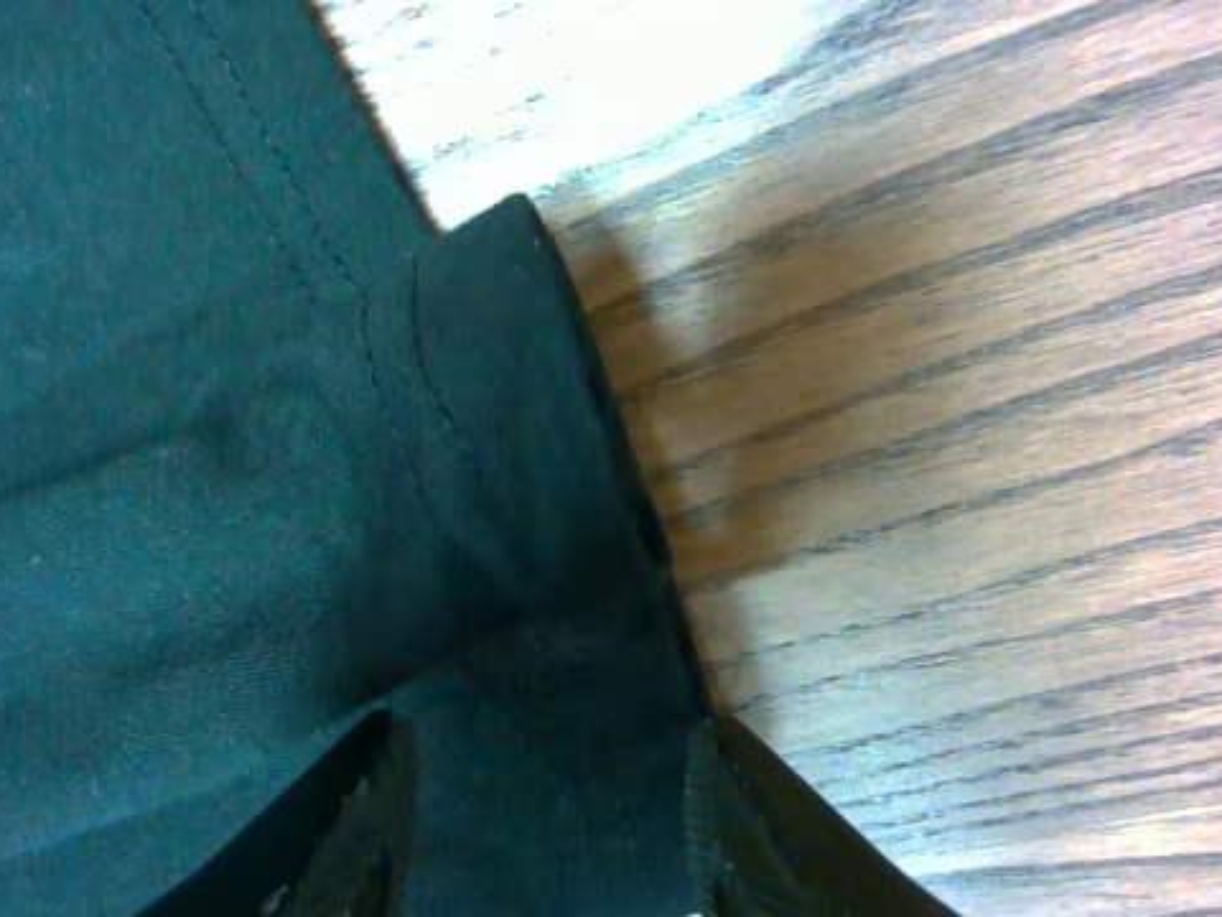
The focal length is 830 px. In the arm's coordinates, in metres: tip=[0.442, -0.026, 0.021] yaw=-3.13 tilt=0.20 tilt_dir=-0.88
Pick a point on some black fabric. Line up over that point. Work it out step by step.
Black fabric: at (189, 480)
Where the gripper would land: (569, 648)
Gap right in the picture ≈ -0.057 m
Gap up in the picture ≈ 0.023 m
Picture right, in the arm's axes = (cos(yaw), sin(yaw)) = (cos(-3.13), sin(-3.13)) = (-1.000, -0.012)
Picture up, in the arm's axes = (-sin(yaw), cos(yaw)) = (0.012, -1.000)
Move = gap right × picture right + gap up × picture up = -0.057 × (-1.000, -0.012) + 0.023 × (0.012, -1.000) = (0.057, -0.022) m
Goal = tip + move = (0.442, -0.026) + (0.057, -0.022) = (0.499, -0.048) m
Distance to move = √(0.057² + (-0.022)²) = 0.061 m
Already lined up (within 0.02 m)? 0.061 ≥ 0.02, so no
